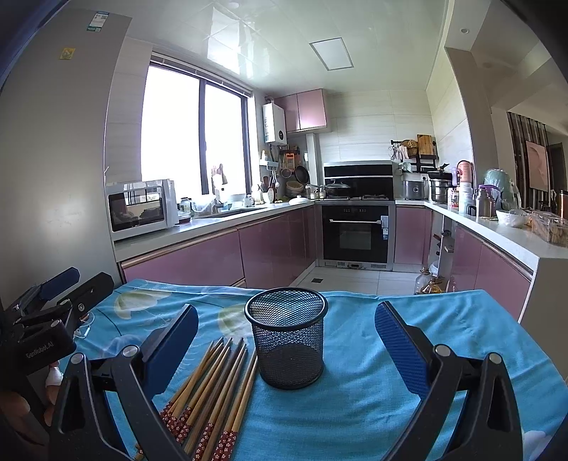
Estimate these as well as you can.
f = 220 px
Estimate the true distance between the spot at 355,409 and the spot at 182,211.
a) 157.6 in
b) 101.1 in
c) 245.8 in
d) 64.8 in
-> d
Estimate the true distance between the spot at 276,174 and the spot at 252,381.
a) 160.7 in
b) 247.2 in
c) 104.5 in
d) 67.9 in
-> c
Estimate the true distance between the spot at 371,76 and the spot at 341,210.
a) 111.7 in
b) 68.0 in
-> b
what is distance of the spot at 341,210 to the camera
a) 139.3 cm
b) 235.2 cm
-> b
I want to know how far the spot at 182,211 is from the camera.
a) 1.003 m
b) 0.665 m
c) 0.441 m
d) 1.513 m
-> d
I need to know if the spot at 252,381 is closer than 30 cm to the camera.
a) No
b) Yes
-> b
